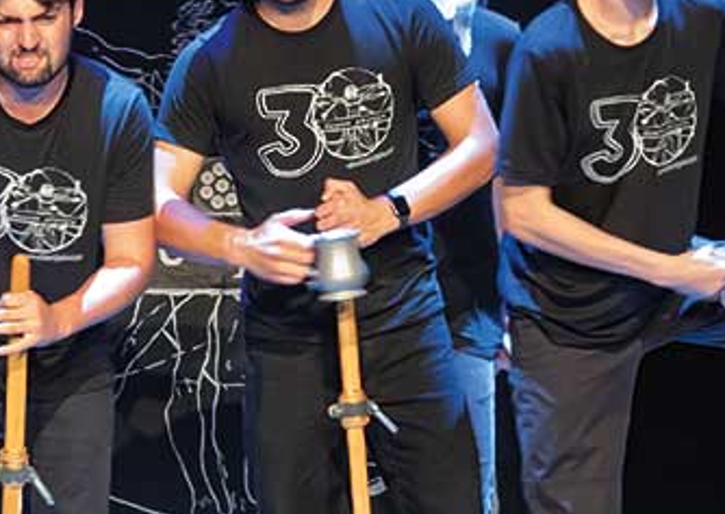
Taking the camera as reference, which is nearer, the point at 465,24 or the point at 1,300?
the point at 1,300

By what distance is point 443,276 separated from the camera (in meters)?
4.55

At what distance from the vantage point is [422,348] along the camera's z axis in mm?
4016

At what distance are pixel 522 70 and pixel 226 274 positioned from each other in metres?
2.31

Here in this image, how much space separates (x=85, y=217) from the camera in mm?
3875

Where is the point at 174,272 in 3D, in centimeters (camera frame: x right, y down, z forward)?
(-55, 4, 610)

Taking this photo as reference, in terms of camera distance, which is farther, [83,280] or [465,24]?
[465,24]

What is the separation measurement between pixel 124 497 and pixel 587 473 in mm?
2499

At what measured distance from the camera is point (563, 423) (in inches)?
156

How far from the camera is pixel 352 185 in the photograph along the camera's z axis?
3.92m

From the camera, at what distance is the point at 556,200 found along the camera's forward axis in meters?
4.01

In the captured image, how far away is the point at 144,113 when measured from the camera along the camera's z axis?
3945mm

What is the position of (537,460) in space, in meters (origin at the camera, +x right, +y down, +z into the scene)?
(0.33, 0.39, 3.97)

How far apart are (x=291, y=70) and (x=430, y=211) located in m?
0.37

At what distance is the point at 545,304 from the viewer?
3.99 m

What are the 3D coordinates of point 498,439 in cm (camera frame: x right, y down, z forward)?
(41, 56, 637)

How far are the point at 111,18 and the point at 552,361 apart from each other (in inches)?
103

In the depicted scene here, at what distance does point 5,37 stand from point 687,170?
4.30ft

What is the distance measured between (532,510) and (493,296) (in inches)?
28.3

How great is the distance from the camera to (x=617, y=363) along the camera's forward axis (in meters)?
3.99
